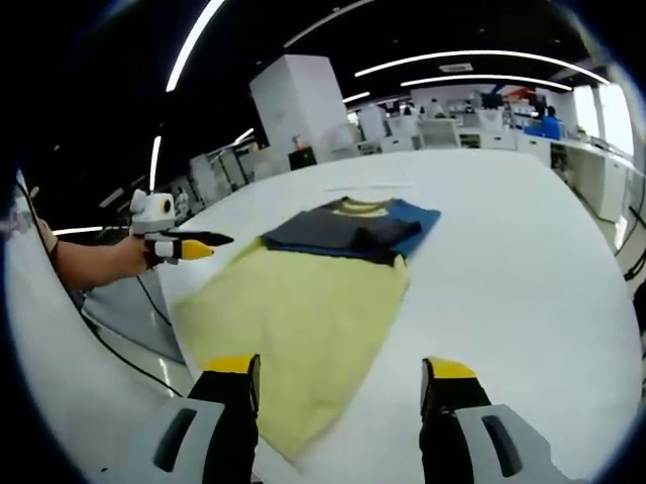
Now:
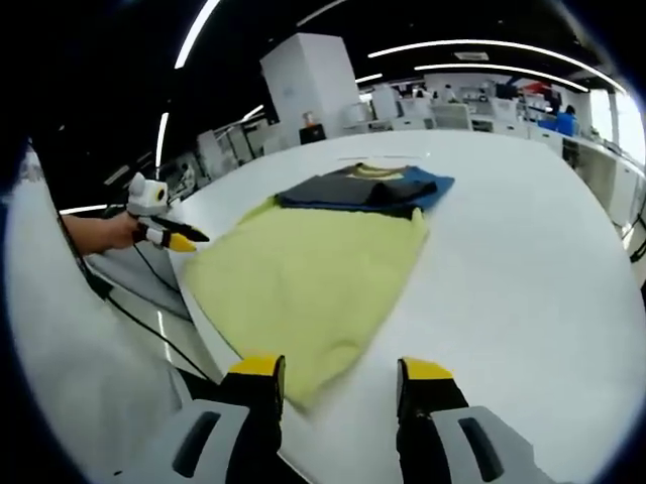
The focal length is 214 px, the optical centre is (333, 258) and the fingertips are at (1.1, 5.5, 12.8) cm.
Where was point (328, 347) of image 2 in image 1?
[311, 404]
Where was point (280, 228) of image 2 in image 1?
[266, 274]
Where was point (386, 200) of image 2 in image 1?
[368, 245]
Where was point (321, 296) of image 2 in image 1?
[304, 354]
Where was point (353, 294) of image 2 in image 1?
[335, 353]
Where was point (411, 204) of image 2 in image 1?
[393, 250]
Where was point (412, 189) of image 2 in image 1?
[394, 231]
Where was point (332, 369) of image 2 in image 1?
[315, 427]
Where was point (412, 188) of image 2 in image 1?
[394, 230]
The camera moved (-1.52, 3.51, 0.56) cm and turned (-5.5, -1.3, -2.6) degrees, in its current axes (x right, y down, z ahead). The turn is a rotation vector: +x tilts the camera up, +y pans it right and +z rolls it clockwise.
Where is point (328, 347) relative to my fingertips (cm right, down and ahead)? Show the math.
Same point in image 1: (311, 404)
Lens distortion: too large to triangulate
Estimated depth ≈ 13.8 cm
Right of the camera ≈ -0.4 cm
Down from the camera ≈ 6.1 cm
From the fingertips = (right, down, depth) - fingertips = (-0.4, 6.1, 13.8) - (1.1, 5.5, 12.8) = (-1.5, 0.6, 1.0) cm
Between the fingers? maybe
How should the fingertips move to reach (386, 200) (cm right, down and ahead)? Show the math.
Same point in image 1: (368, 245)
Lens distortion: too large to triangulate
Estimated depth ≈ 27.4 cm
Right of the camera ≈ 7.0 cm
Down from the camera ≈ -7.8 cm
From the fingertips = (right, down, depth) - fingertips = (7.0, -7.8, 27.4) - (1.1, 5.5, 12.8) = (5.9, -13.3, 14.6) cm
Between the fingers? no
